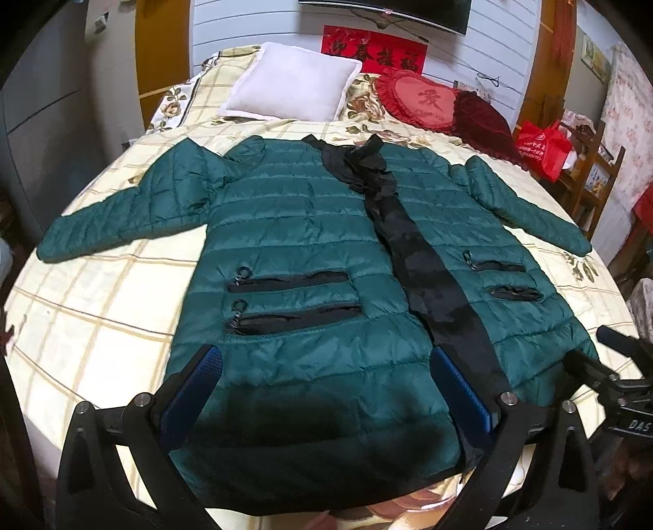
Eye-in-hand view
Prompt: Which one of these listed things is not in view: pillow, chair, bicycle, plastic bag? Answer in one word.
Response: Bicycle

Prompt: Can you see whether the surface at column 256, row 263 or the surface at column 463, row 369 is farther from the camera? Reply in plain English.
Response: Ranking the surface at column 256, row 263 and the surface at column 463, row 369 by depth, the farther comes out as the surface at column 256, row 263.

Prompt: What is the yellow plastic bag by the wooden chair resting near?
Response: The bag is red, not yellow; it's near the bed.

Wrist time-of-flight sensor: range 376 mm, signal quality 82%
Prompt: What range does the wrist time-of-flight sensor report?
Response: The wrist time-of-flight sensor reports a range of 376 mm.

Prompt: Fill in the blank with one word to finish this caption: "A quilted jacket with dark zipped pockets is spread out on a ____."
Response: bed

